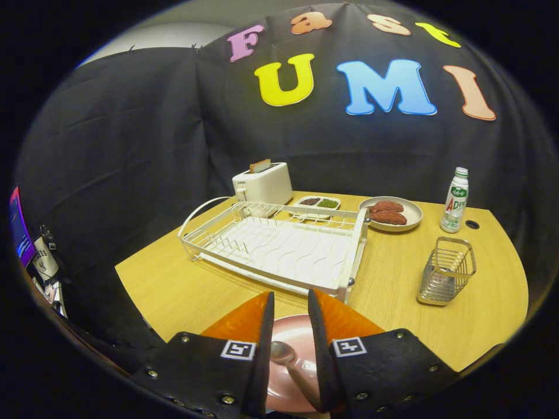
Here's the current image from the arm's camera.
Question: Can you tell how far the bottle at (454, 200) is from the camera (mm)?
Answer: Approximately 326 millimeters.

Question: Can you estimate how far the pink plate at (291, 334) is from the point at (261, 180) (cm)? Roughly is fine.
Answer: They're about 48 centimeters apart.

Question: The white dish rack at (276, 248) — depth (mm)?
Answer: It's 451 millimeters away.

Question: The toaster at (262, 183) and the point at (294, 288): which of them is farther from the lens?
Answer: The toaster at (262, 183) is further away.

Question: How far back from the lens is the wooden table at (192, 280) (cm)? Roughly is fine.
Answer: 37 centimeters from the camera.

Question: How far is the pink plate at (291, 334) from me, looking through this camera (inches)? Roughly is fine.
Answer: I'd say 8 inches.

